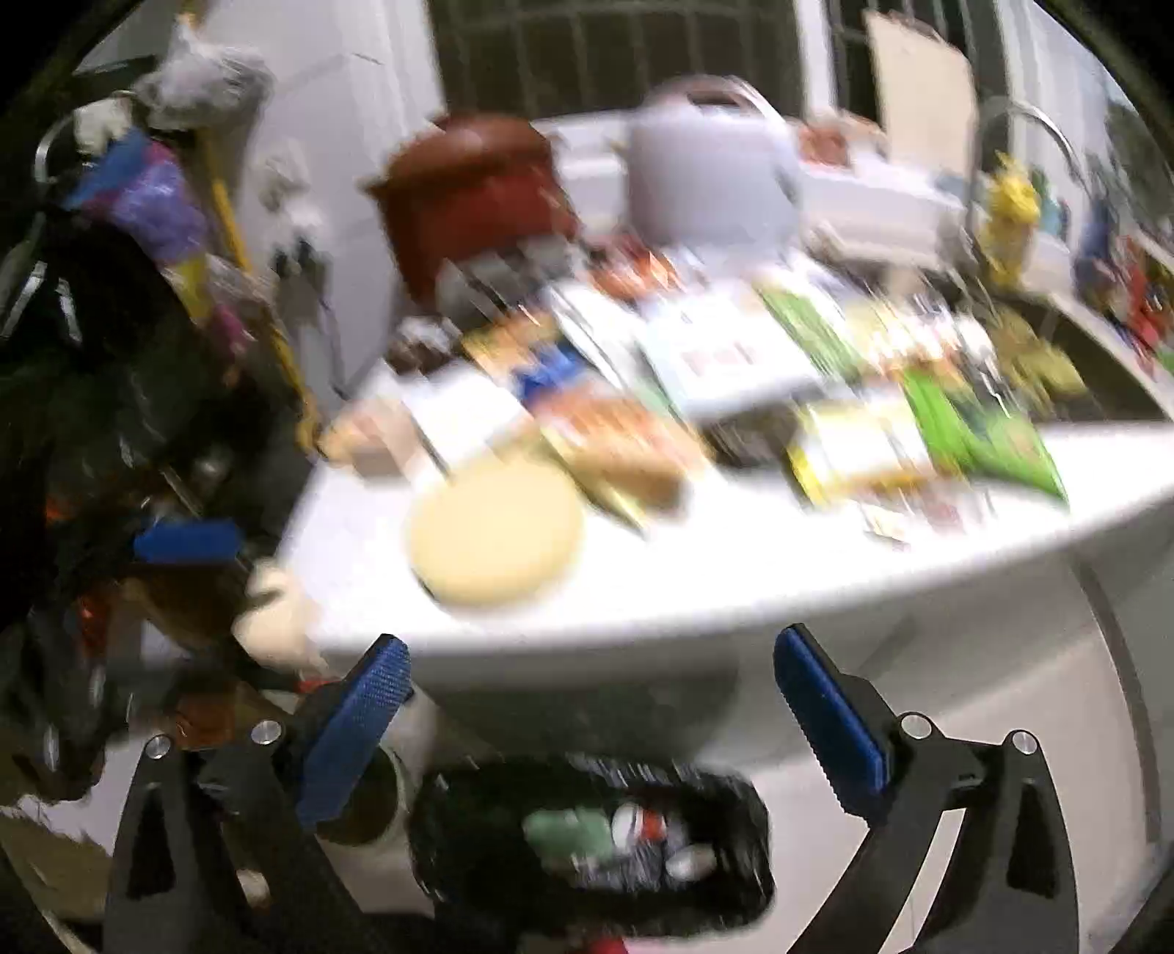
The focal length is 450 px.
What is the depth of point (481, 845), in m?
0.523
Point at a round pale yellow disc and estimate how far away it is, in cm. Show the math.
Location: (496, 540)
Edges: (421, 583), (572, 482)
Span in pixels = √((572 − 421)² + (583 − 482)²) = 182 px
Real span ≈ 8.7 cm
Depth = focal length × real span / span in pixels = 450 × 8.7 / 182 = 21.5 cm
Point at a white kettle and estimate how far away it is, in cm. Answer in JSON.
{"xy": [709, 166], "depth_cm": 33.0}
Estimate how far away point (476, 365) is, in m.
0.341
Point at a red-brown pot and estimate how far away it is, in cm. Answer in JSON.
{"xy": [470, 191], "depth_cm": 33.7}
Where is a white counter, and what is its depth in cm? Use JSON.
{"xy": [734, 558], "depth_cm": 20.0}
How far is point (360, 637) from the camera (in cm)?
19.6
